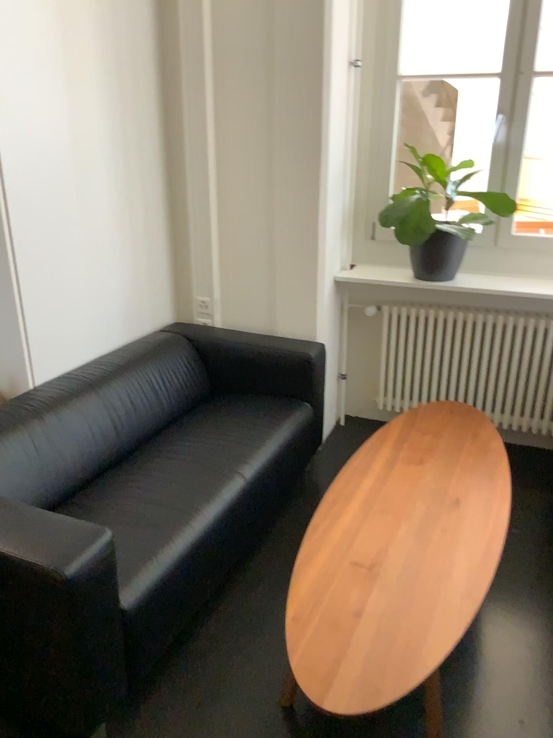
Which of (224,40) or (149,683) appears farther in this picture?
(224,40)

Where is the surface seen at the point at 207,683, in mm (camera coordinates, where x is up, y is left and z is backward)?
(-975, 206, -1850)

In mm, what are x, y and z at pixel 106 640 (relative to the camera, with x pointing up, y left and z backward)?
(-712, 431, -1561)

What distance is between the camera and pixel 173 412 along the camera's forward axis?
2.78 meters

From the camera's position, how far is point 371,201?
3299mm

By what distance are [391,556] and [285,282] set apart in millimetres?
1561

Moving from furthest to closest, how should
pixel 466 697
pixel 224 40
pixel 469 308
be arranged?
pixel 469 308 > pixel 224 40 > pixel 466 697

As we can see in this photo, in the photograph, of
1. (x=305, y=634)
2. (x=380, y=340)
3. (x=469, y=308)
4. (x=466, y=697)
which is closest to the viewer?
(x=305, y=634)

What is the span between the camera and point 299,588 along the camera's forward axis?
168 cm

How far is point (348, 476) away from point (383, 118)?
6.36 ft

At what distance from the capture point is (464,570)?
1729 millimetres

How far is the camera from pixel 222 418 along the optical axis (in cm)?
261

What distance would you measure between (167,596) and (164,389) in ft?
3.53

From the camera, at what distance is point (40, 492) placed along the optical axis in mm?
2049

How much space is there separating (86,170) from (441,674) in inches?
89.1

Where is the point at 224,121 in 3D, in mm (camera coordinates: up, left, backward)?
(1117, 236, -2848)

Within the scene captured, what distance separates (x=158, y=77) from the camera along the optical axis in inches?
111

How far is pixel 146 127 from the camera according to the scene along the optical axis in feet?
9.43

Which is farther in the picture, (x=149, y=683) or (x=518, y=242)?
(x=518, y=242)

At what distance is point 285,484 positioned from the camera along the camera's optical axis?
274 centimetres

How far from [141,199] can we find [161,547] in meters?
1.75

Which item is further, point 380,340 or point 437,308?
point 380,340

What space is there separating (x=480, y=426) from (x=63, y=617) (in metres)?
1.80
